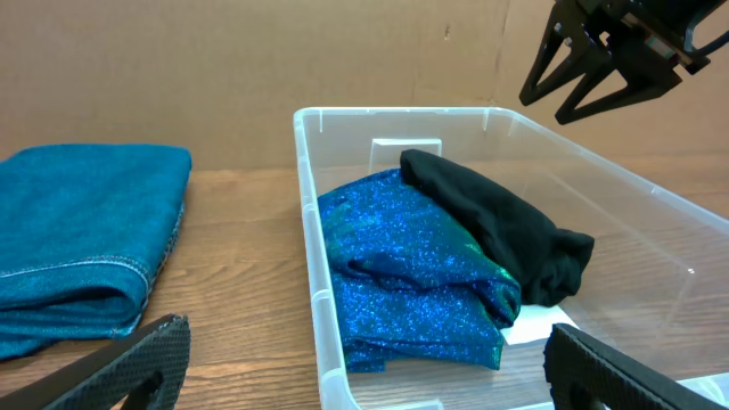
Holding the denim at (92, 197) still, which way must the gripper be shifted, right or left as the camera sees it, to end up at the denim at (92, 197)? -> left
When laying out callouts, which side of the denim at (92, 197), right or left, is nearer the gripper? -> right
